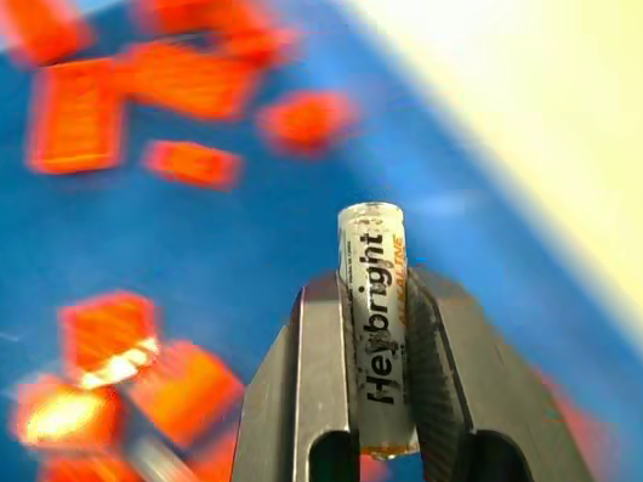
Verify: the point at (68, 325) has smaller depth from the camera than the point at (273, 54). yes
Verify: the point at (330, 381) has smaller depth from the camera than the point at (104, 440). yes
Verify: the point at (101, 372) has smaller depth from the camera than the point at (286, 381). no
From where this photo was taken, how far away is the point at (328, 284)? 3.4 in
Give me the direct distance from the point at (104, 440) to the point at (286, 381). 4.9 in
